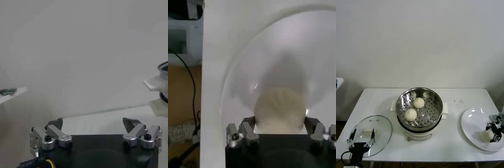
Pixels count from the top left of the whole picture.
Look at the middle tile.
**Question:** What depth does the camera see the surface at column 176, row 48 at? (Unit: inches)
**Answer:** About 33.2 in.

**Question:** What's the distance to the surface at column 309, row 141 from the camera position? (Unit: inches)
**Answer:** About 5.8 in.

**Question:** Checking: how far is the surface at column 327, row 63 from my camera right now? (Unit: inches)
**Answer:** About 9.2 in.

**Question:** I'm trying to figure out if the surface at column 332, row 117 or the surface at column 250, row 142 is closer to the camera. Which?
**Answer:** The surface at column 250, row 142.

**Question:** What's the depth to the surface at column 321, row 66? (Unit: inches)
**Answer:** About 9.3 in.

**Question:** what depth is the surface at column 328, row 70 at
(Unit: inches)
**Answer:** About 9.2 in.

